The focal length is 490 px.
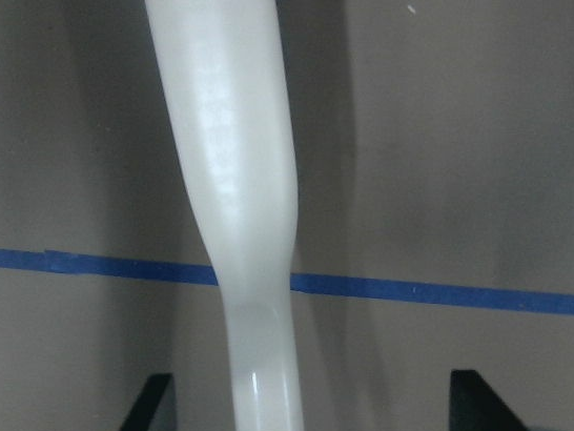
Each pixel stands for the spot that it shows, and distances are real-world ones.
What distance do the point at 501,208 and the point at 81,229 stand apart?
7.12 inches

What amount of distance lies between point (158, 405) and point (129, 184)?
108 millimetres

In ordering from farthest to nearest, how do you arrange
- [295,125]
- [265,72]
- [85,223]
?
1. [85,223]
2. [295,125]
3. [265,72]

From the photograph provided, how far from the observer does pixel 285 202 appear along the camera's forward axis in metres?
0.150

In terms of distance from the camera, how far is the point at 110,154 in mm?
204

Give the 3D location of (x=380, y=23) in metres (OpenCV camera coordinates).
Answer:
(0.034, -0.071, 0.179)

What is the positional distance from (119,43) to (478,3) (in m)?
0.136

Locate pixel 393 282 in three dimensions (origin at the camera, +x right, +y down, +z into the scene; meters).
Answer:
(0.046, 0.029, 0.213)

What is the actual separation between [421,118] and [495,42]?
3.7 centimetres

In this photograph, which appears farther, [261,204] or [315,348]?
[315,348]

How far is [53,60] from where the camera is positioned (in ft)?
0.633

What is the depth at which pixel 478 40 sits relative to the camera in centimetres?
17.8

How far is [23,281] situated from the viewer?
0.228 m

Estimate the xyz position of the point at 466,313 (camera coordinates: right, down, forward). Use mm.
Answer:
(79, 43, 215)

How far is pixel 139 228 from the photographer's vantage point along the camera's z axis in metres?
0.214

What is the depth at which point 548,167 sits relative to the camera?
19.1 cm

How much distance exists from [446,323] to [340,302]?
0.048 meters

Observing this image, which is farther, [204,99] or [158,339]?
[158,339]

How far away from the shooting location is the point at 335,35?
0.181m

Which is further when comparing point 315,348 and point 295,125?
point 315,348

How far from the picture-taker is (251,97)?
0.446 feet

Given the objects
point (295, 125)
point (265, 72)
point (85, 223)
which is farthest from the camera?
point (85, 223)

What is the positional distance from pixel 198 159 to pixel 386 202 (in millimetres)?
88
